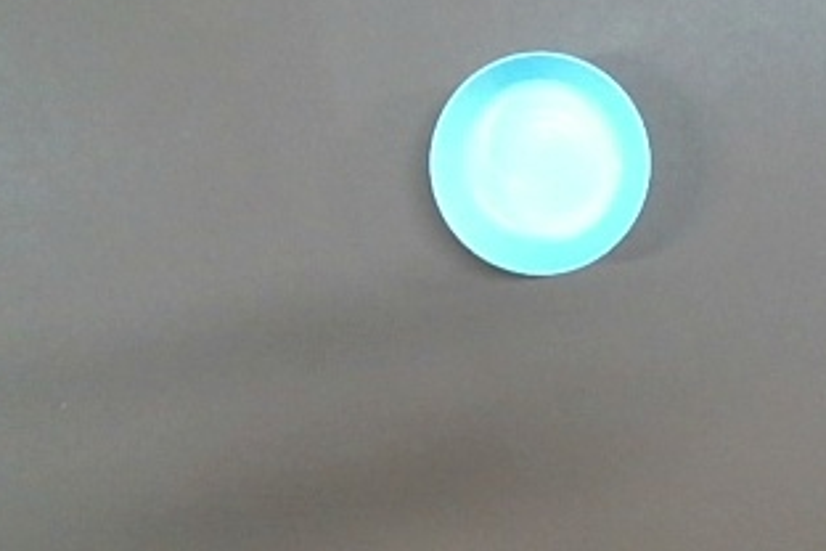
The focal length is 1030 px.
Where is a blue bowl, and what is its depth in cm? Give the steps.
Position in the image: (541, 162)
Endpoints: (427, 165), (652, 165)
Span in the image = 652 - 427 = 225 px
Real span ≈ 12.4 cm
Distance from the camera = focal length × real span / span in the image = 1030 × 12.4 / 225 = 56.8 cm
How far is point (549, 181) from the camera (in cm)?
58.8
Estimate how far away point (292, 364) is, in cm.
62.7
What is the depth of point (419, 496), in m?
0.643
